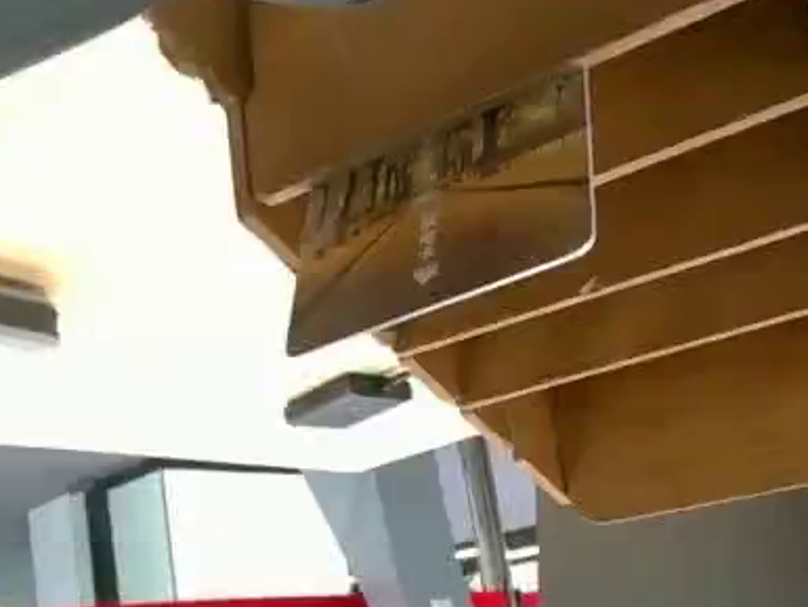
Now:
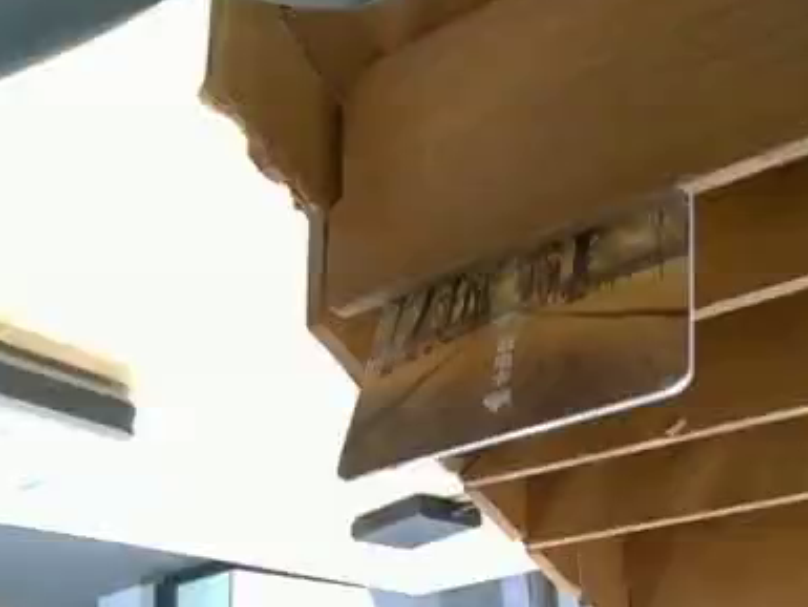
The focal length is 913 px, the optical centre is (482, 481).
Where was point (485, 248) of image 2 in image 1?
[399, 132]
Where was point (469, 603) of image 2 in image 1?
[405, 479]
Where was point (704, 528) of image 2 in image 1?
[621, 379]
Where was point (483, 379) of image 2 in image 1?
[411, 255]
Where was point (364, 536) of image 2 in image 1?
[297, 420]
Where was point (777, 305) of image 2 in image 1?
[672, 165]
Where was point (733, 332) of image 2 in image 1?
[630, 195]
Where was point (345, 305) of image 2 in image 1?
[272, 194]
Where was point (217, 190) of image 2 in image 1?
[120, 82]
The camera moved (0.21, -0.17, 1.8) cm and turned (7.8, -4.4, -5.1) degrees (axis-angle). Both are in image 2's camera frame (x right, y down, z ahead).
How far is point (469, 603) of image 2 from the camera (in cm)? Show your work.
In image 1: (405, 479)
Lens distortion: small
Corrected for the turn = (405, 479) rotated by (-7.8, 4.4, 5.1) degrees = (470, 600)
Shift in y = 600 - 603 = -3 px, too small to triangulate
Depth by eye ≈ 169.0 cm
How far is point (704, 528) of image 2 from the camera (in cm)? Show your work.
In image 1: (621, 379)
Lens distortion: small
Corrected for the turn = (621, 379) rotated by (-7.8, 4.4, 5.1) degrees = (696, 519)
Shift in y = 519 - 528 = -9 px, too small to triangulate
Depth by eye ≈ 24.4 cm
